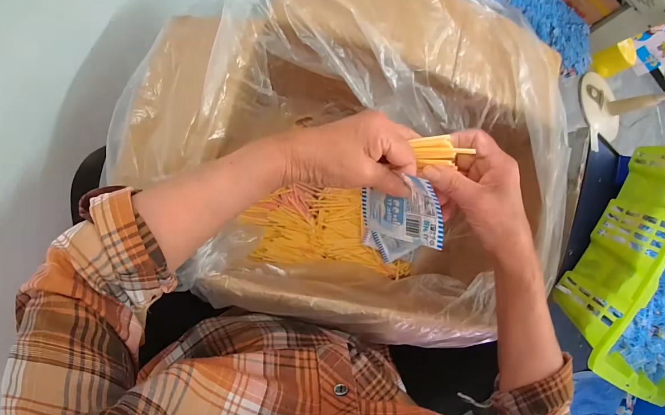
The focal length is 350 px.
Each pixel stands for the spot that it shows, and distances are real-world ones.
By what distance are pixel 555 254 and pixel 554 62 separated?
0.855 feet

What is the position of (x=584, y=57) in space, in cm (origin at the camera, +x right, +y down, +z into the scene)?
(98.9, -58.7, 98.9)

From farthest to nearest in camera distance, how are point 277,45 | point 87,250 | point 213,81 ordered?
point 277,45 > point 213,81 > point 87,250

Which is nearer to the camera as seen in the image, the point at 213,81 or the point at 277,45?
the point at 213,81

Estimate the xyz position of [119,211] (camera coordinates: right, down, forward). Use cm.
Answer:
(-15.5, 0.4, 21.6)

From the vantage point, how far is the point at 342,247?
546 mm

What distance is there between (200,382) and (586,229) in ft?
1.839

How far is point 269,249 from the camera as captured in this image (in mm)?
515

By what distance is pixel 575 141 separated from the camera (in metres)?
0.457

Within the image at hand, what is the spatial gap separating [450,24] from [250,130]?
0.247 metres

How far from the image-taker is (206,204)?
249mm

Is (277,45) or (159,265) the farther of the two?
(277,45)

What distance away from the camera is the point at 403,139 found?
28.2 centimetres

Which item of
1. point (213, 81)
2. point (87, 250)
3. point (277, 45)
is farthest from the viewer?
point (277, 45)

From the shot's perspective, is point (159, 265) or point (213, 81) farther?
point (213, 81)

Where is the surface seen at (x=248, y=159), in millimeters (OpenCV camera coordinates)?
(-66, -37, 261)

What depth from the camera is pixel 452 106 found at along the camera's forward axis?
36.4 centimetres

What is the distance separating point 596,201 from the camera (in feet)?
1.467

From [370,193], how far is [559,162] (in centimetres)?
22.3

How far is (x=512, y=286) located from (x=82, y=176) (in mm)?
464

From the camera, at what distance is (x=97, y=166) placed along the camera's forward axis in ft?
1.047

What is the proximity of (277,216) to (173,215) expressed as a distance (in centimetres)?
29.8

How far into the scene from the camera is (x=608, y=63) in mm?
1147
